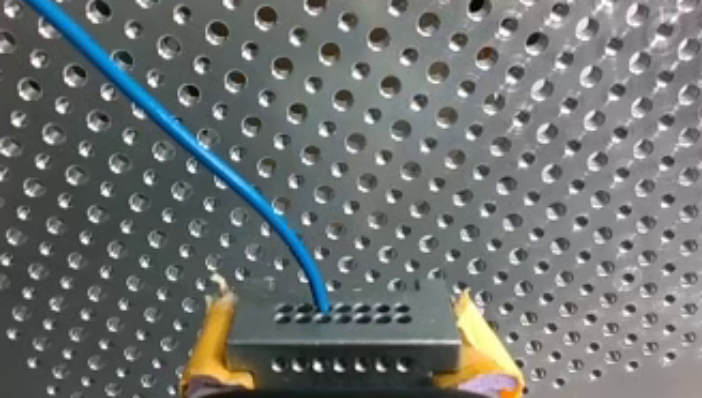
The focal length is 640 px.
> From the camera, how far is the connector at (347, 347)?
4.4 in
> How far do you reckon the connector at (347, 347) is from point (486, 189)?
7.7 in
> Does point (655, 302) lie farther from the camera than point (257, 65)? Write 1 for yes and 0 for no.
1
> Based on this photo, what's the distance between point (384, 88) and point (655, 302)?
7.2 in
> Give me the depth of point (108, 187).
11.3 in
